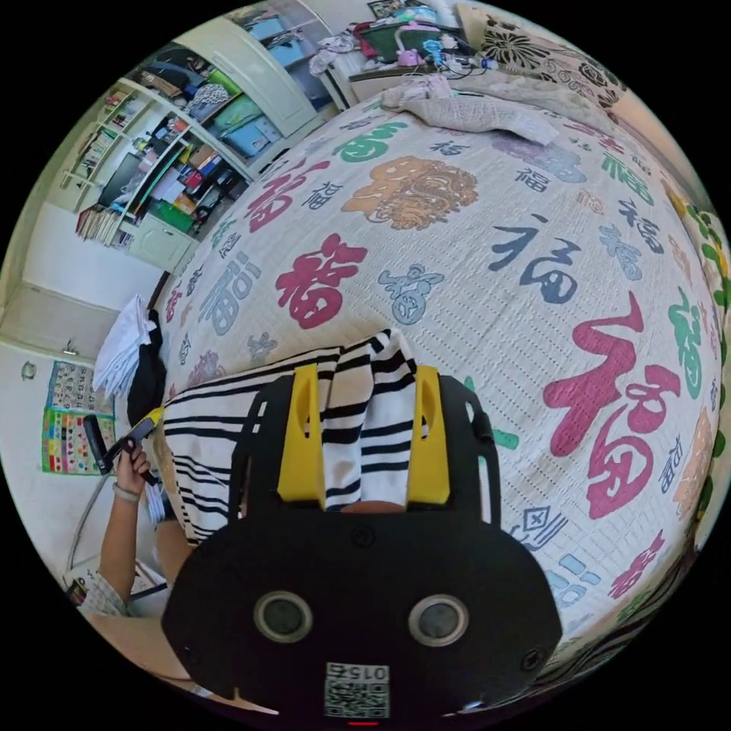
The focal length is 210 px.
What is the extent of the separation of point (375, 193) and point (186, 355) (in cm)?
43.2

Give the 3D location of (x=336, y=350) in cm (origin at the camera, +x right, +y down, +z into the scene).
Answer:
(-2.8, -1.9, 19.7)

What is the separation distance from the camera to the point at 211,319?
12.11 inches

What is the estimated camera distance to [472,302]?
0.166 metres

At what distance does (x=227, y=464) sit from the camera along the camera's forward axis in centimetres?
24.0

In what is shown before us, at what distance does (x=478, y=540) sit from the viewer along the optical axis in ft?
0.136

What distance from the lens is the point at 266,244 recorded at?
0.287 meters

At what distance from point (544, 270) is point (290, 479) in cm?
24.3

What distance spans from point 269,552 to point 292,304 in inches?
9.66

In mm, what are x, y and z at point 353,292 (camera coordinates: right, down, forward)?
(-13, -81, 211)

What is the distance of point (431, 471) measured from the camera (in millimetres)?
65

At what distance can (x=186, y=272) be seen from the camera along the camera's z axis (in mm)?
423

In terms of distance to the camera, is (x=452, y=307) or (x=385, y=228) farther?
(x=385, y=228)

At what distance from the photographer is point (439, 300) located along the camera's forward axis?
0.177 meters

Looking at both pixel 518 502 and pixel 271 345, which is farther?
pixel 271 345

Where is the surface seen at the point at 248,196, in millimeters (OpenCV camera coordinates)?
(-296, -437, 379)

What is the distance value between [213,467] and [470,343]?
0.367 m

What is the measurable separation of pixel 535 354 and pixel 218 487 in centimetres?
41.9

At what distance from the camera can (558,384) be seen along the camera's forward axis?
5.12 inches

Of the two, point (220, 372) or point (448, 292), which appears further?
point (220, 372)

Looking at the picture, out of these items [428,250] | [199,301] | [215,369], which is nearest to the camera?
[428,250]

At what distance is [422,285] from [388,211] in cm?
11.9

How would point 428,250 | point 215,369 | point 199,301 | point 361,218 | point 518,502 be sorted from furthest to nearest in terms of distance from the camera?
point 199,301 > point 215,369 > point 361,218 > point 428,250 > point 518,502
